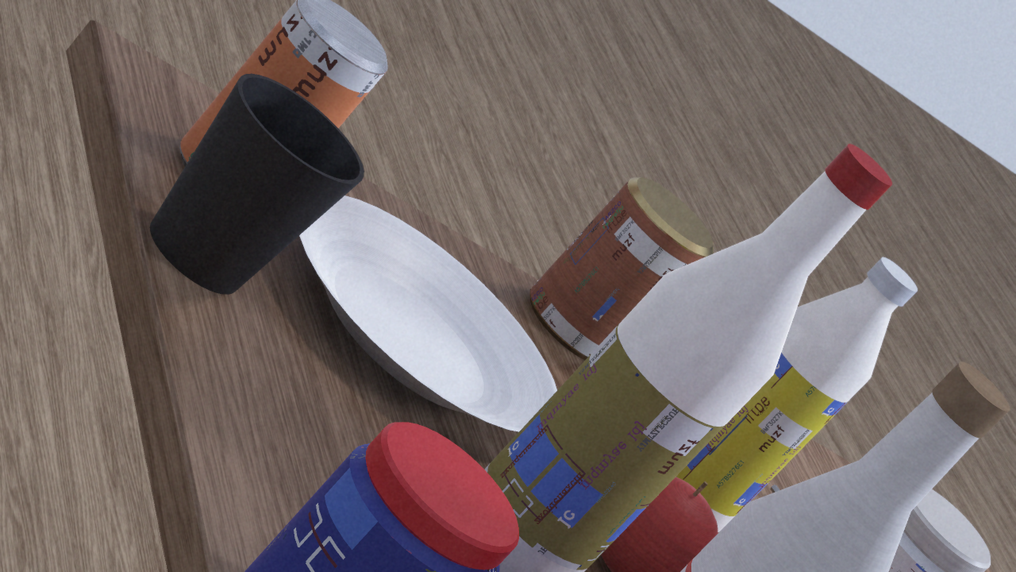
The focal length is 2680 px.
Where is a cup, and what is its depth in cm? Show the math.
Location: (253, 185)
Edge pixels: (168, 261), (319, 110)
Apparent span = √((319 − 168)² + (261 − 110)²) = 214 px
Physical span ≈ 12.1 cm
Depth = focal length × physical span ÷ apparent span = 2680 × 12.1 ÷ 214 = 151.5 cm
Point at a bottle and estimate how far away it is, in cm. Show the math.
Location: (669, 378)
Edge pixels: (630, 312), (736, 412)
Apparent span = √((736 − 630)² + (412 − 312)²) = 146 px
Physical span ≈ 7.5 cm
Depth = focal length × physical span ÷ apparent span = 2680 × 7.5 ÷ 146 = 137.7 cm
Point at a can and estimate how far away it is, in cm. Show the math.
Location: (617, 264)
Edge pixels: (552, 335), (684, 203)
Apparent span = √((684 − 552)² + (335 − 203)²) = 187 px
Physical span ≈ 12.5 cm
Depth = focal length × physical span ÷ apparent span = 2680 × 12.5 ÷ 187 = 179.1 cm
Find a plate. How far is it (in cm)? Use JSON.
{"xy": [426, 316], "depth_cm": 163.8}
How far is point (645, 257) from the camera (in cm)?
174.3
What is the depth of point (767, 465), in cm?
167.9
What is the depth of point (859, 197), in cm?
133.6
